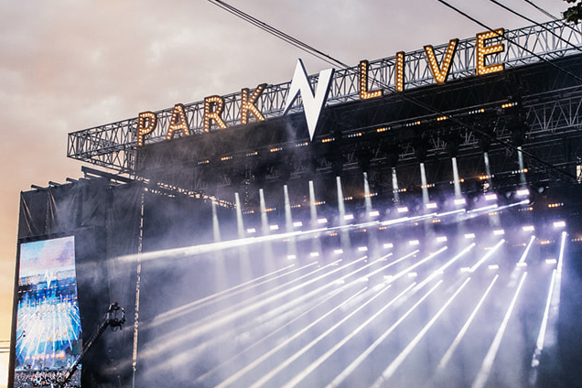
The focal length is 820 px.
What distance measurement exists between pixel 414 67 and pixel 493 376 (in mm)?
13287

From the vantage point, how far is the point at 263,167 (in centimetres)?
2974

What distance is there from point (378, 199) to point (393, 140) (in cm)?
379

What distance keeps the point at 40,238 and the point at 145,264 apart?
5208mm

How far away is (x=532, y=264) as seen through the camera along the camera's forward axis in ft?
100

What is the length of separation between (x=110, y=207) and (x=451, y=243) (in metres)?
13.9

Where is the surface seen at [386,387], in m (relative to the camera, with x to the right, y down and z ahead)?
(4.08, 8.26, 34.40)

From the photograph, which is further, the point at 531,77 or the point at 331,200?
the point at 331,200

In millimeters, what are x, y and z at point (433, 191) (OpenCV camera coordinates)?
(5137, -65, 29726)

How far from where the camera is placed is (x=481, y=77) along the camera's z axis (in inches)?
973

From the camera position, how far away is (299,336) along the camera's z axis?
36.0 m

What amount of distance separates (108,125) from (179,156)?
3182mm

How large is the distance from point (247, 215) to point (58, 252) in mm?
8151

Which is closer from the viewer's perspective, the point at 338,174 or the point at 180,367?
the point at 338,174

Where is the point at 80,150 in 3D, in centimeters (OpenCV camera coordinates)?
(-834, -170, 3287)

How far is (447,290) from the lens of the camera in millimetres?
32935

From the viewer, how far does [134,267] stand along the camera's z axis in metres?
33.1

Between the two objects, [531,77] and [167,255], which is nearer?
[531,77]

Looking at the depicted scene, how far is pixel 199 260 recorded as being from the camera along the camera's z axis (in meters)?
34.1

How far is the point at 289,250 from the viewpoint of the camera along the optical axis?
112 ft

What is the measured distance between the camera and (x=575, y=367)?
29860 millimetres
